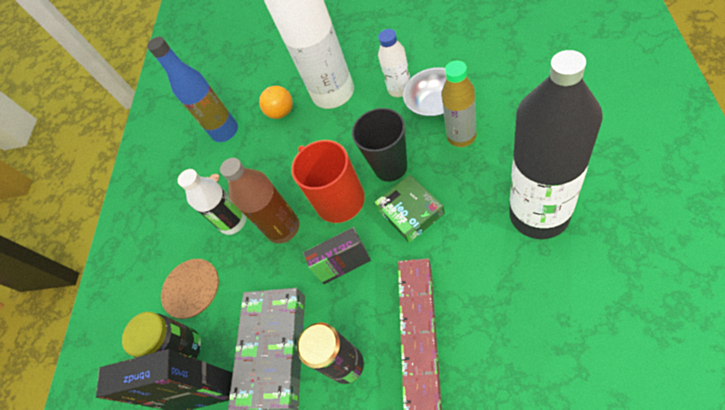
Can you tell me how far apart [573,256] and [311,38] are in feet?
1.73

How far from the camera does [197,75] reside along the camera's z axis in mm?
823

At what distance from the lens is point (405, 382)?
0.60 metres

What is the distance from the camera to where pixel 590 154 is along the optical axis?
0.53 m

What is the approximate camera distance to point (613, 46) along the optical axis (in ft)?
2.70

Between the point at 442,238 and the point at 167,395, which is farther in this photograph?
the point at 442,238

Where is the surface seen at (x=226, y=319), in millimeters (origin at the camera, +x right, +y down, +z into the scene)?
(-216, 182, 746)

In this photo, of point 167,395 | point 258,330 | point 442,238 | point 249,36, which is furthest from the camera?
point 249,36

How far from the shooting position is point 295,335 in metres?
0.67

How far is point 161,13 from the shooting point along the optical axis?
3.980ft

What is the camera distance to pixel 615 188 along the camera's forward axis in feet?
2.29

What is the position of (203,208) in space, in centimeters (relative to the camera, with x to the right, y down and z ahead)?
(-25.4, 0.6, 74.3)

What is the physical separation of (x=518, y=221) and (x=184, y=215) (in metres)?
0.59

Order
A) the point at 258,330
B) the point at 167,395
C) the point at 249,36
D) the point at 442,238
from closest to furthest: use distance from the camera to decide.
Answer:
the point at 167,395
the point at 258,330
the point at 442,238
the point at 249,36

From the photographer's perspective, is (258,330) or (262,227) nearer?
(258,330)

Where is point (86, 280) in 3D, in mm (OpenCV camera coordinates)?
(-502, 138, 849)

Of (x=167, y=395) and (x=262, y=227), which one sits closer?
(x=167, y=395)

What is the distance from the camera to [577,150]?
49.7 cm

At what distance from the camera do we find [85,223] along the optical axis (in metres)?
2.04

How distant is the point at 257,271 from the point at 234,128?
1.044ft

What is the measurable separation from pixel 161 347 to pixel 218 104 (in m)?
0.45

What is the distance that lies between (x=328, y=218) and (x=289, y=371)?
24.9 centimetres

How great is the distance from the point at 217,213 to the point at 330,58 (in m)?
0.33
